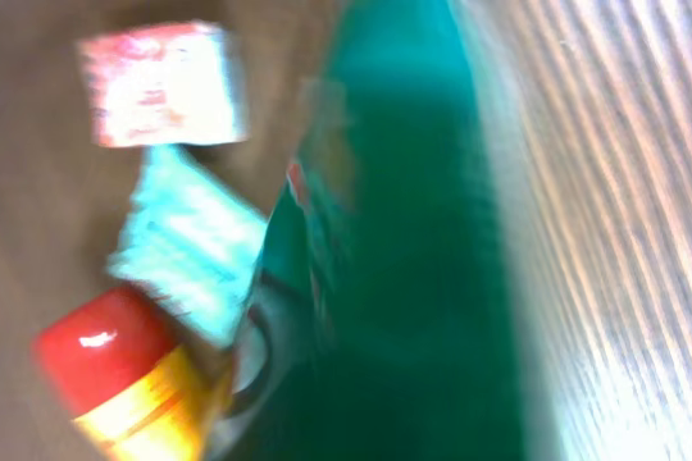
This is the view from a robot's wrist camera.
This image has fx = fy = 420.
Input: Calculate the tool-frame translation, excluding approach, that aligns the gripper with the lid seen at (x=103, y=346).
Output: left 5.0 in, down 2.8 in
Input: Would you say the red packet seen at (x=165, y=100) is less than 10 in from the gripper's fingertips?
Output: yes
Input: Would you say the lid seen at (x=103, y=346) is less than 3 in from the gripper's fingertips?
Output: no
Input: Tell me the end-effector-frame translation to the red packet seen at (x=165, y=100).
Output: left 3.7 in, up 1.7 in, forward 5.7 in
